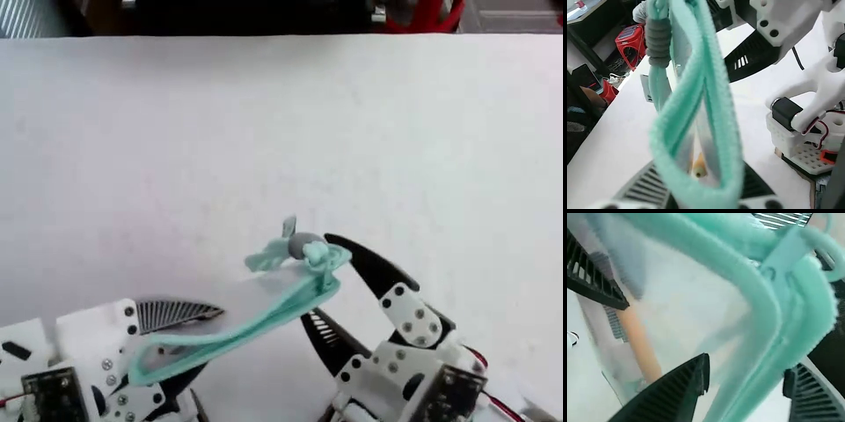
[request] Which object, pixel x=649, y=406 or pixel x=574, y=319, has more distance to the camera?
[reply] pixel x=574, y=319
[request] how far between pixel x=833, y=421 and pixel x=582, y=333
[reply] 0.376 m
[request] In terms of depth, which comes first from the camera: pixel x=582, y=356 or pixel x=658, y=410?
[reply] pixel x=658, y=410
